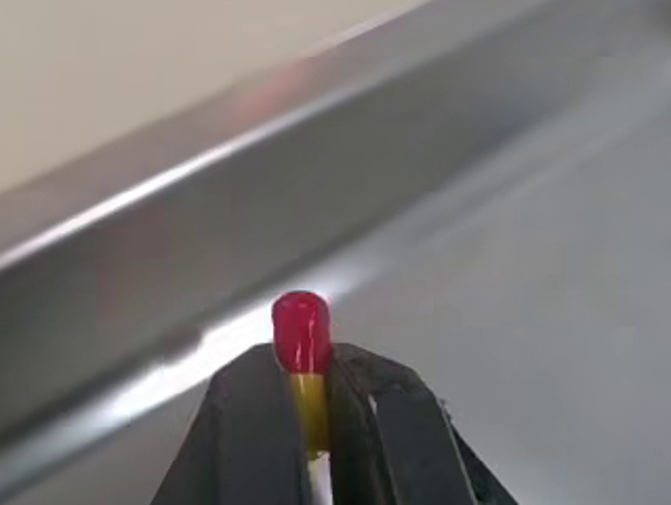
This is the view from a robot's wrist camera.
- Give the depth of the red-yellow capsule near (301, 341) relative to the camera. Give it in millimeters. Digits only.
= 100
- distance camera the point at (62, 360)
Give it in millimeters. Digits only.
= 124
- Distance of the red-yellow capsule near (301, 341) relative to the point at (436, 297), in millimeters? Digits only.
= 49
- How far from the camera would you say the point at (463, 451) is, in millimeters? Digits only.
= 76
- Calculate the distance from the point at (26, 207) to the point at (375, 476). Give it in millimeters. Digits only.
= 76
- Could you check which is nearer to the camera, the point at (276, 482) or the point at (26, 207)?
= point at (276, 482)
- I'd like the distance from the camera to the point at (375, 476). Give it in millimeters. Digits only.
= 72
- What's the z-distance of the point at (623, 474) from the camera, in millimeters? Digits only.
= 125
